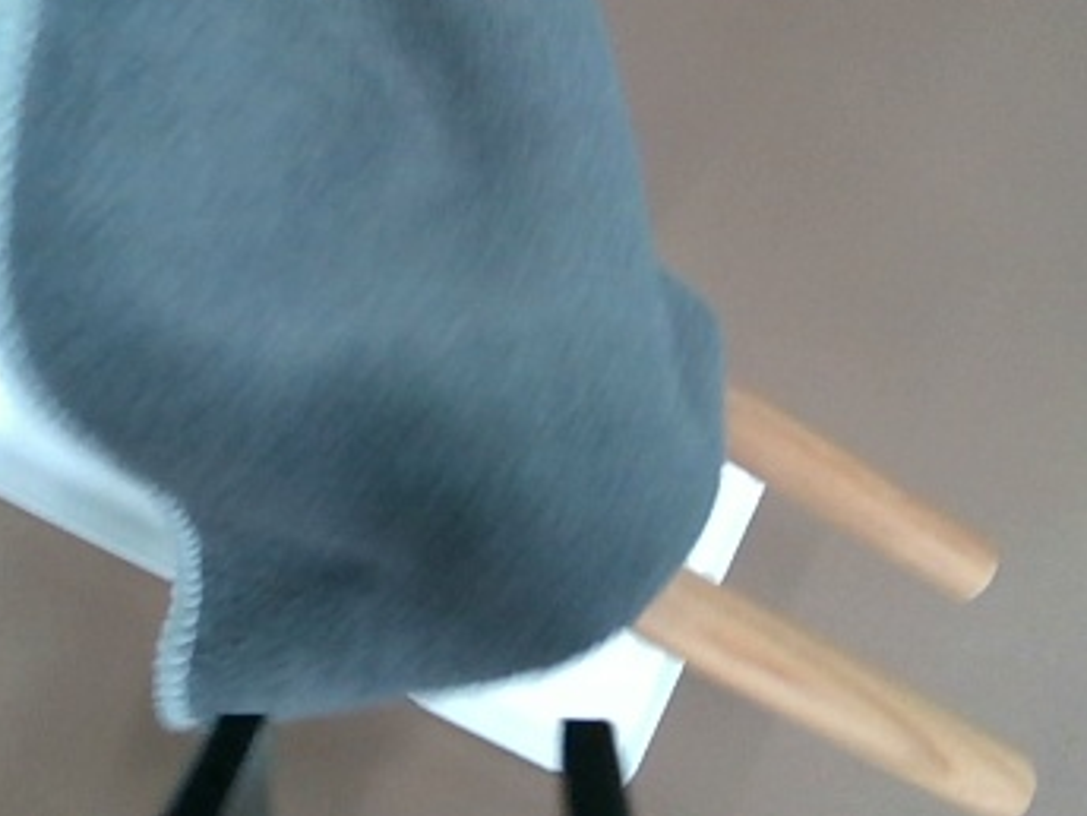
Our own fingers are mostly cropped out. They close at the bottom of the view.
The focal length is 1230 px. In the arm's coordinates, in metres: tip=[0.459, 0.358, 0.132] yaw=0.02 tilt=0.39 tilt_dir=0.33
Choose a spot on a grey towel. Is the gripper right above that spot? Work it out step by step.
Grey towel: pixel (314, 229)
Spot straight below the gripper: (247, 606)
Gap right in the picture ~ -0.019 m (as if seen from straight overhead; perspective puts the point's pixel right of the landing spot)
Gap up in the picture ~ 0.071 m
Picture right, in the arm's axes = (cos(yaw), sin(yaw)) = (cos(0.02), sin(0.02)) = (1.000, 0.020)
Picture up, in the arm's axes = (-sin(yaw), cos(yaw)) = (-0.020, 1.000)
Move = gap right * picture right + gap up * picture up = -0.019 * (1.000, 0.020) + 0.071 * (-0.020, 1.000) = (-0.020, 0.071) m
Goal = tip + move = (0.459, 0.358) + (-0.020, 0.071) = (0.439, 0.429) m
Length of the move = sqrt((-0.020)**2 + 0.071**2) = 0.074 m
Lined up (within 0.02 m)? 0.074 >= 0.02, so no
